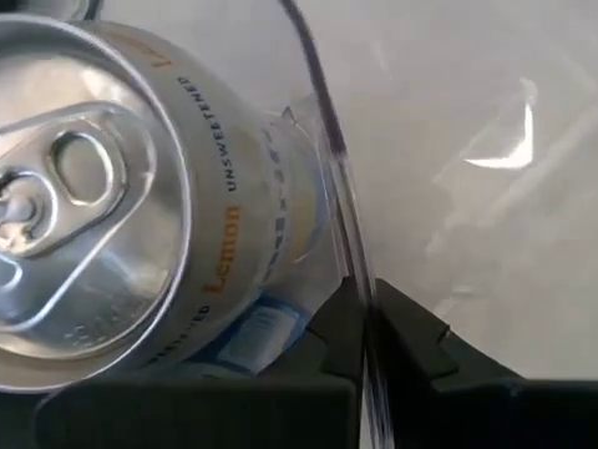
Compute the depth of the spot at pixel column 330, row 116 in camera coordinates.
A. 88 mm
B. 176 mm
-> B
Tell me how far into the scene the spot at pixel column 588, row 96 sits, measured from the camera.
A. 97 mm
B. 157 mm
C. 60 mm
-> B
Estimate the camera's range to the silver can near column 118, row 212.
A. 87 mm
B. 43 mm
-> A
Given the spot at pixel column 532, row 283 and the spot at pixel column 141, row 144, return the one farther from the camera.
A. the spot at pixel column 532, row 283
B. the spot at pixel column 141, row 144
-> A
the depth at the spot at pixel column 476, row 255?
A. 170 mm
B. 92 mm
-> A
